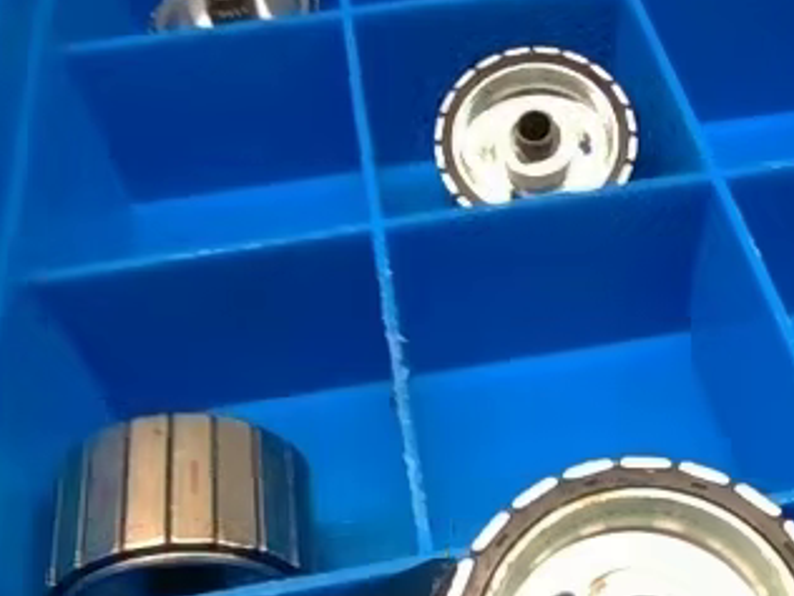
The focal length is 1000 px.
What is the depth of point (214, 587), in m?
0.12
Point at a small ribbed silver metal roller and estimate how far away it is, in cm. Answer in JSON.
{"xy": [174, 501], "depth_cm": 12.0}
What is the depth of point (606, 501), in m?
0.10
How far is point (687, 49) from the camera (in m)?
0.19
